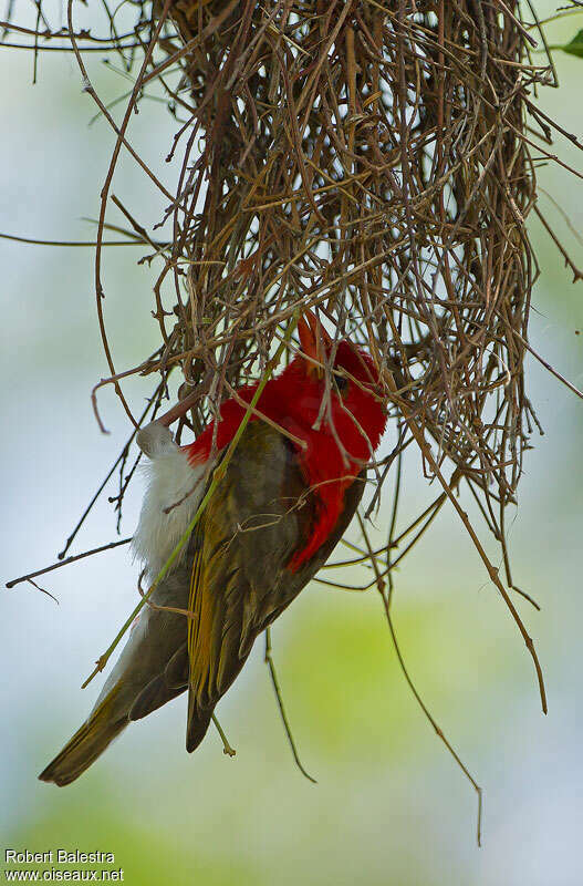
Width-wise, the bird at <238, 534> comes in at 0.05 metres.
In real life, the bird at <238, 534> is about 0.13 metres long.
